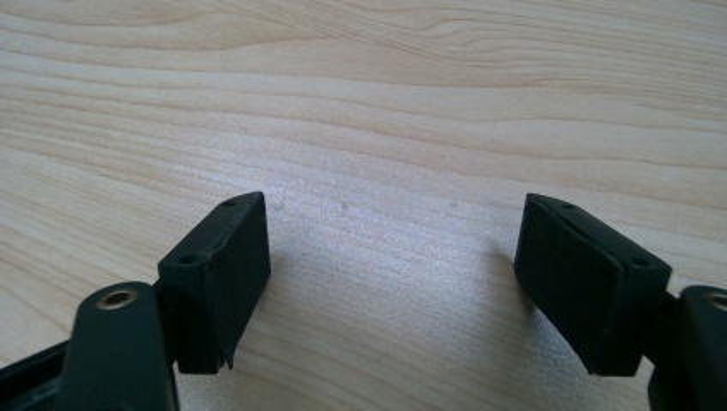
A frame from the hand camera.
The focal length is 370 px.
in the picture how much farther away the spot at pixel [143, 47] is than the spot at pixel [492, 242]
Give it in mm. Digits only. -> 39
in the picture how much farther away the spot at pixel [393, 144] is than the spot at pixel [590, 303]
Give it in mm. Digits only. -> 57
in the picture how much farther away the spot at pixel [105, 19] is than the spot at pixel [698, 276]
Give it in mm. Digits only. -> 52
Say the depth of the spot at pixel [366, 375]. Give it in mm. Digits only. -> 91
